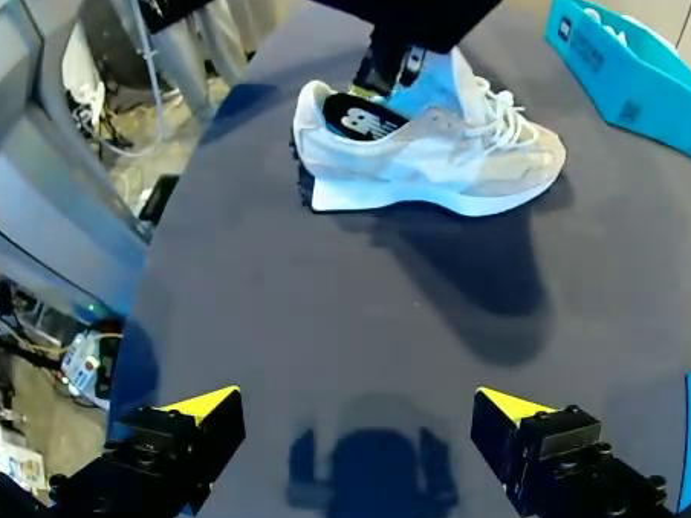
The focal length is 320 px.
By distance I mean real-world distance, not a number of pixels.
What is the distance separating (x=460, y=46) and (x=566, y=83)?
0.212 m

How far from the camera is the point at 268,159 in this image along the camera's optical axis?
381 mm

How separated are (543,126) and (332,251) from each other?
0.351 metres

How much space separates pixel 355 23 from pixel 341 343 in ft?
2.212

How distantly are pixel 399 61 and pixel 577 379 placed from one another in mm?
300

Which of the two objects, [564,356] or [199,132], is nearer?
[564,356]

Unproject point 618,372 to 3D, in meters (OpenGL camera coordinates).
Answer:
(0.263, -0.106, -0.213)

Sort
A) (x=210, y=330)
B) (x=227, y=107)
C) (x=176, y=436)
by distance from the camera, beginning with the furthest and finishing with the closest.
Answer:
1. (x=227, y=107)
2. (x=210, y=330)
3. (x=176, y=436)

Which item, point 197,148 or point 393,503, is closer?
point 393,503

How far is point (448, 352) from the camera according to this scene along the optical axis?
0.251 m

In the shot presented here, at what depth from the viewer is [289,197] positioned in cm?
34.7

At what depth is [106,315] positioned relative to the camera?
0.643 meters

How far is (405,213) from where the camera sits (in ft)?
1.048

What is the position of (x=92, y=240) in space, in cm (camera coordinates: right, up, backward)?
(-50.5, 4.5, -49.6)

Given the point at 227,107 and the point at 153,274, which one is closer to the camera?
the point at 153,274

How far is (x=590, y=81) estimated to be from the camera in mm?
388

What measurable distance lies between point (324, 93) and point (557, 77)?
486mm

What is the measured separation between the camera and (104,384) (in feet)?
2.245

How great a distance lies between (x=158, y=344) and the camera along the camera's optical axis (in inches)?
11.18

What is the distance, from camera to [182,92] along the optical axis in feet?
4.386

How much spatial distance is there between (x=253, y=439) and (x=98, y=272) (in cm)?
56.2

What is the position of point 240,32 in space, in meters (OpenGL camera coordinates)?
(-0.693, 1.481, -1.640)

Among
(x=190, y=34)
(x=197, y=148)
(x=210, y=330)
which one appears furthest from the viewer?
(x=190, y=34)
